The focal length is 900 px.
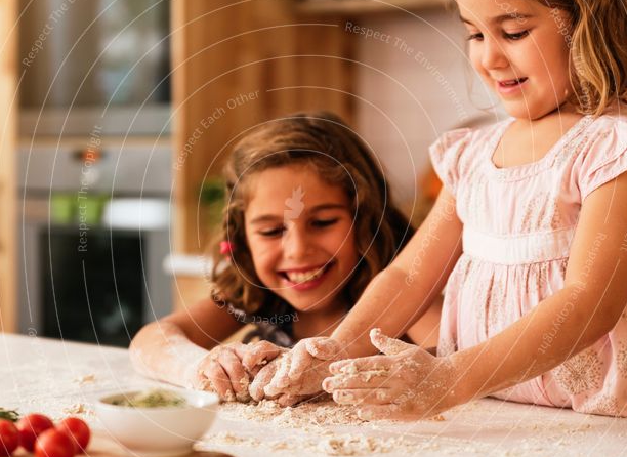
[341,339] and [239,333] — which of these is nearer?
[341,339]

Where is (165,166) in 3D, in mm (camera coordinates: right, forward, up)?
(-295, 1798, 124)

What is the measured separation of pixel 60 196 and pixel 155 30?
0.41 m

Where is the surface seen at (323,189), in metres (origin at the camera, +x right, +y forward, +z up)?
(0.01, 0.97, 0.04)

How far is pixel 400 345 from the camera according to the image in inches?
26.5

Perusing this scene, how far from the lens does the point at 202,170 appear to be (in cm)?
174

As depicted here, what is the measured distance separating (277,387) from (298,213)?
25cm

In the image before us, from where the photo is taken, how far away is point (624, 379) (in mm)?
787

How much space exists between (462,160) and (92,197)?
3.68ft

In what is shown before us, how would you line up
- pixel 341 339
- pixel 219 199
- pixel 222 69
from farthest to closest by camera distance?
1. pixel 222 69
2. pixel 219 199
3. pixel 341 339

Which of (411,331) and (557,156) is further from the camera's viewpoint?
(411,331)

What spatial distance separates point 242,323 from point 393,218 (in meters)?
0.21

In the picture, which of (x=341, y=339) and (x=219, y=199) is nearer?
(x=341, y=339)

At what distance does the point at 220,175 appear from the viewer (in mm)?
1707

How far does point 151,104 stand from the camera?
6.06 ft

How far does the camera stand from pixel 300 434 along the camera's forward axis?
678mm

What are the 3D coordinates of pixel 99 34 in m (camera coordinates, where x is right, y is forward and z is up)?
(-0.45, 1.89, 0.41)

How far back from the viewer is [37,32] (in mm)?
1999

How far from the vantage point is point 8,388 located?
2.71 feet

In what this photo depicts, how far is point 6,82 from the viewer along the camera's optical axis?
6.51ft

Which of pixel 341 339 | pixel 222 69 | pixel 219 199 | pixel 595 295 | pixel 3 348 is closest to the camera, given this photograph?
pixel 595 295

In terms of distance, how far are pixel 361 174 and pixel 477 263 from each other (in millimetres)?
207

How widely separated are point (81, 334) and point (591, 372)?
1.23 meters
